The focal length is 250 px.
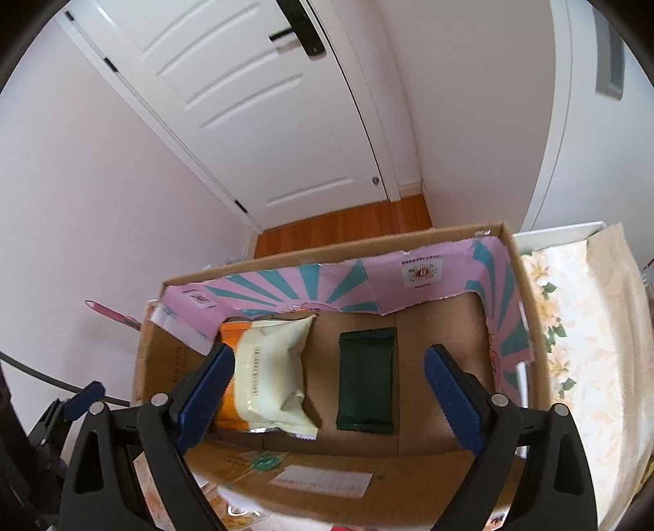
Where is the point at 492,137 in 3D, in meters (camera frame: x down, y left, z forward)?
(-0.171, -0.199, 0.218)

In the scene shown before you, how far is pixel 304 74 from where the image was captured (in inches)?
25.79

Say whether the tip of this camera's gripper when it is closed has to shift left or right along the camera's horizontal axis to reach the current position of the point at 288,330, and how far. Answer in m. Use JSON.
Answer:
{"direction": "left", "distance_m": 0.037}

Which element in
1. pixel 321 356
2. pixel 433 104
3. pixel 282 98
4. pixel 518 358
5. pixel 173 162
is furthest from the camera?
pixel 173 162

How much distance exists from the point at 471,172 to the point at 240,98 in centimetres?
84.6

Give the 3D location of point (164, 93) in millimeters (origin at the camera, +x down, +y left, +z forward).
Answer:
(-735, 643, 626)

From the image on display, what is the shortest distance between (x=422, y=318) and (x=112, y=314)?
62.2cm

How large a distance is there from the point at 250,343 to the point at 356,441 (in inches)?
5.11

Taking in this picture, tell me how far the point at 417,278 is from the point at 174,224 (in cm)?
105.4

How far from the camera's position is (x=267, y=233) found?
1.442m

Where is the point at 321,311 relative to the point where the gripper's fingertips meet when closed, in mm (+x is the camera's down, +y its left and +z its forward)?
(-5, 7, 114)

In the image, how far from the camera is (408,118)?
2.636 ft

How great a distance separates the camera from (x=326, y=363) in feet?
0.750

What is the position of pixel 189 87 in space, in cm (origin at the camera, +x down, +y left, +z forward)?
(-73.0, 52.5, 63.5)

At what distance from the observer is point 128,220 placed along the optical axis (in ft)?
2.279

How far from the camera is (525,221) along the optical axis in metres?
0.202

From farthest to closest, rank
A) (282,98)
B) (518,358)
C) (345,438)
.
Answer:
(282,98), (345,438), (518,358)

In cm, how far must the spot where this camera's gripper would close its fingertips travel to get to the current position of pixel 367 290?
7.4

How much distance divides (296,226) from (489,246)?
51.34 inches

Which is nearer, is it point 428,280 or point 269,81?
point 428,280

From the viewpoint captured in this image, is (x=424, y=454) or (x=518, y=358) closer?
(x=518, y=358)

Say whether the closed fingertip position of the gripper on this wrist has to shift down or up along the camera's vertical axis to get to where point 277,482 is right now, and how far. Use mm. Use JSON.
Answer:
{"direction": "down", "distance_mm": 100}

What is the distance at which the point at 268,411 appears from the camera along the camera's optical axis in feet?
0.604

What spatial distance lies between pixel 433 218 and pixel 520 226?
87.8 centimetres

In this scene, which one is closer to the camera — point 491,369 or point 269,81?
point 491,369

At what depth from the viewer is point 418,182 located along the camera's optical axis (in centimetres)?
110.9

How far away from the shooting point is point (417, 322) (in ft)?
0.694
